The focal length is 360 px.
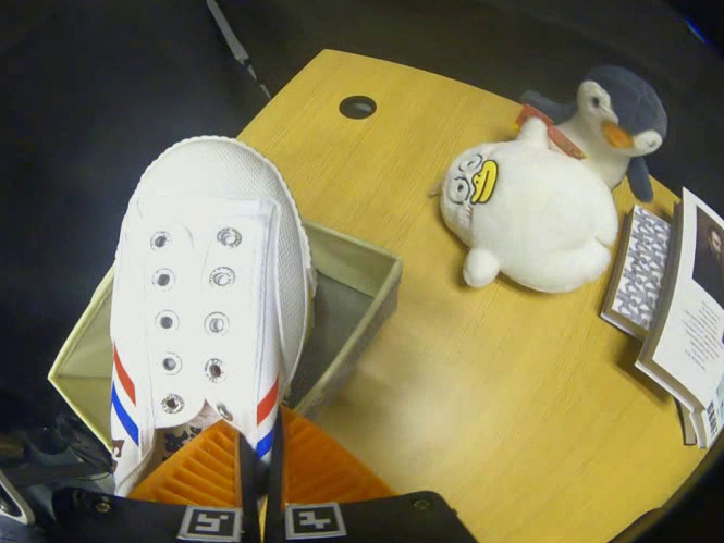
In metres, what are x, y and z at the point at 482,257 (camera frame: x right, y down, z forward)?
(0.112, -0.014, 0.316)

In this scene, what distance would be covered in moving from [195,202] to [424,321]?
29.8 centimetres

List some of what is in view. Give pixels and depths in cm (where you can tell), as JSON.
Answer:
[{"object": "counter", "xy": [503, 411], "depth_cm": 32.9}, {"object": "open box", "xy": [360, 285]}, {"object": "shoe", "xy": [208, 289], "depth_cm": 11.2}]

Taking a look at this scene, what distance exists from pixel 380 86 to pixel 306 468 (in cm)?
57.4

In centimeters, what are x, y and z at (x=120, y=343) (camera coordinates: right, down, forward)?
(-8.4, 3.0, 10.3)

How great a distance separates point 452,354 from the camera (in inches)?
14.05

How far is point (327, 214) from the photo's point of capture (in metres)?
0.426

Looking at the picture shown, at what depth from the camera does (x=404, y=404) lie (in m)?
0.343

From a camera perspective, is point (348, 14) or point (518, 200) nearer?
point (518, 200)

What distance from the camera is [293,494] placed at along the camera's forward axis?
7.5 centimetres

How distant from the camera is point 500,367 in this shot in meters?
0.346

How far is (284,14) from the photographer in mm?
508

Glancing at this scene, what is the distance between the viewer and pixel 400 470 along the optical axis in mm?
315

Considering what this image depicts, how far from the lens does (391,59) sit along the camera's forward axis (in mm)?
518

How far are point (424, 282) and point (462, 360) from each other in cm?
10.4

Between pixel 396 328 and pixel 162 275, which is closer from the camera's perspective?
pixel 162 275

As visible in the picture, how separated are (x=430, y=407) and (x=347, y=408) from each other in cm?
8.6

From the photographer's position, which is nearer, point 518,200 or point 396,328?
point 518,200
